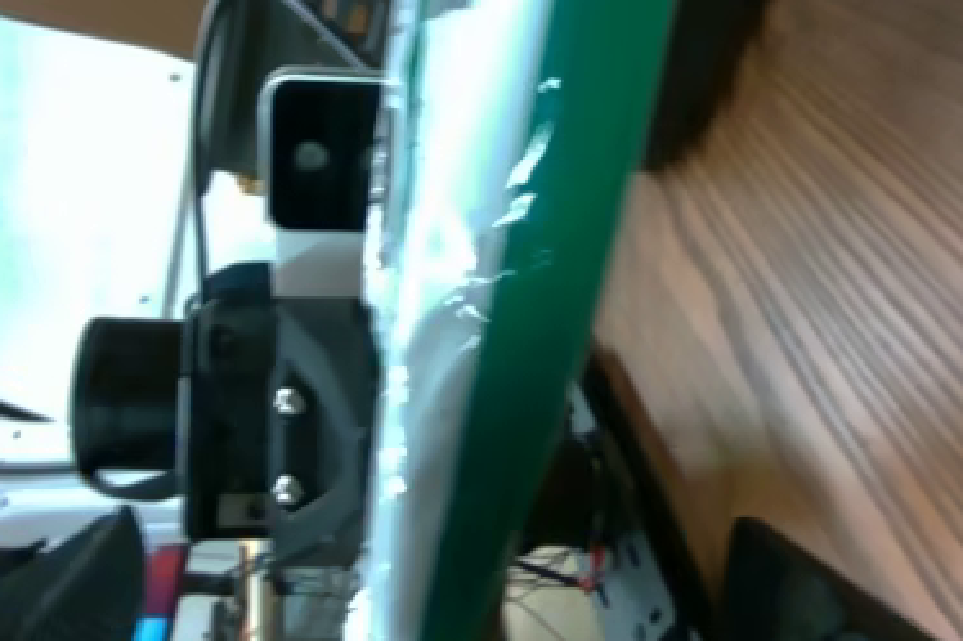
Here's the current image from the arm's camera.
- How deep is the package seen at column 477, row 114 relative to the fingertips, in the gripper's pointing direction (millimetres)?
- 12 mm
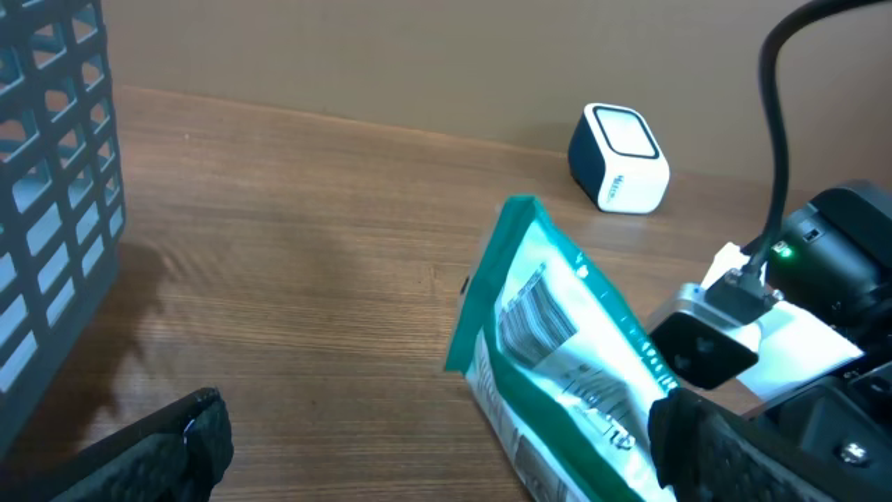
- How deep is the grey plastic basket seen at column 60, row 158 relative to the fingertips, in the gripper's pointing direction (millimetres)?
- 156 mm
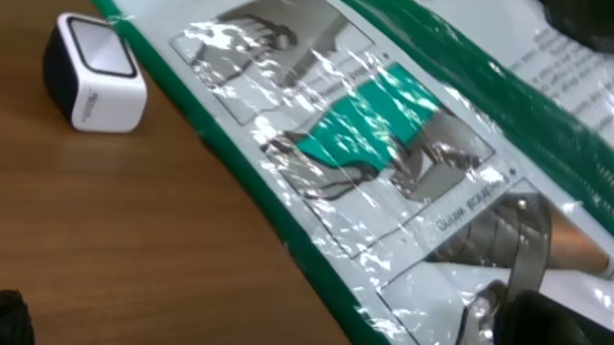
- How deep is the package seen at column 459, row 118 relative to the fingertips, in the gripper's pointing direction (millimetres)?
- 46 mm
